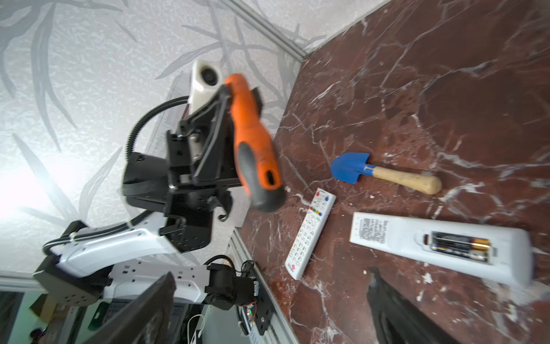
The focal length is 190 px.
In photo terms, if a rope tied to the batteries is pulled rightwards, does the batteries move toward the centre or away from the centre? Format: JSON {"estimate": "away from the centre"}
Relative to the batteries, is steering to the right a move away from or toward it? Format: JSON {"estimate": "toward"}
If depth is the z coordinate along the optical axis, pointing away from the lens, is the depth of the trowel higher than that of the batteries? Format: JSON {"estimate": "yes"}
Assuming the trowel and the batteries were identical in real size, which would cover fewer pixels, the trowel or the batteries? Format: JSON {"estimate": "the trowel"}
